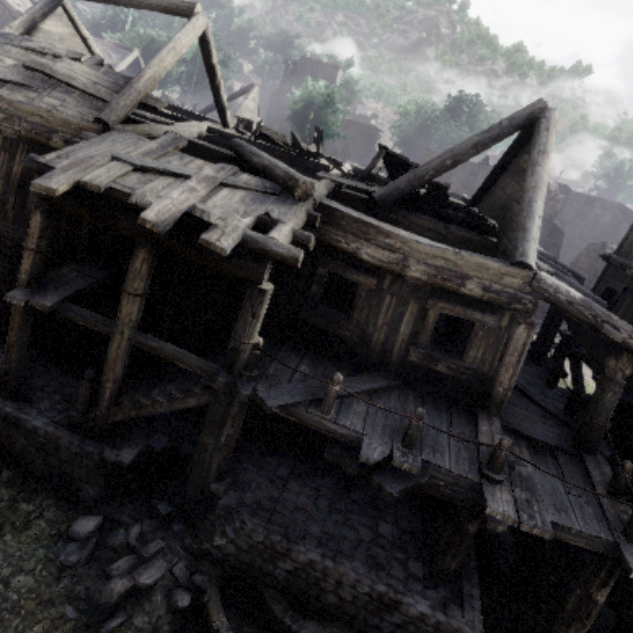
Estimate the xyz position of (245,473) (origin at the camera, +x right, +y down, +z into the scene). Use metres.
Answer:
(-1.57, 3.35, 11.10)

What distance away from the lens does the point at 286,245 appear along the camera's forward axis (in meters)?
8.71

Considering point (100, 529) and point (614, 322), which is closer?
point (100, 529)

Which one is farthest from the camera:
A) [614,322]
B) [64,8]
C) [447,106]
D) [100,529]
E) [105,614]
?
[447,106]

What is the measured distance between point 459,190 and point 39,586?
47.1 meters

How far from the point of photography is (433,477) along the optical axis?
948 cm

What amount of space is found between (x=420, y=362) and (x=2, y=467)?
30.1 ft

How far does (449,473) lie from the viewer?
373 inches

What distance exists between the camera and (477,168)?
48778 mm

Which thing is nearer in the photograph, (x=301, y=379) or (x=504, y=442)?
(x=504, y=442)

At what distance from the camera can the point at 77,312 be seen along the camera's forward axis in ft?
32.0

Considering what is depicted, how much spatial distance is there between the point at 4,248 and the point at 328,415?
357 inches

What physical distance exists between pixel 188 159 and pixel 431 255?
5.33 metres

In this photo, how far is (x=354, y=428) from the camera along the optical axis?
9.49m

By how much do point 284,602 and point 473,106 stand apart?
2874 inches

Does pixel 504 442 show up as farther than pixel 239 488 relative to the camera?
No

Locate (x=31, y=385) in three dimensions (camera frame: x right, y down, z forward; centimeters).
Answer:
(-659, 161, 1132)

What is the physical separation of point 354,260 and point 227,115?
32.7ft

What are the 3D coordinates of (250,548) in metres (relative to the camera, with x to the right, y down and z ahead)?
(-1.27, 4.29, 9.68)

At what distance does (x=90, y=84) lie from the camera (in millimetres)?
11738

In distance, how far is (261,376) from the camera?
391 inches

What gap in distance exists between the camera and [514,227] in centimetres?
1191

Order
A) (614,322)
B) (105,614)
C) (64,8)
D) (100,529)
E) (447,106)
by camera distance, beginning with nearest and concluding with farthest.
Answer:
(105,614), (100,529), (614,322), (64,8), (447,106)
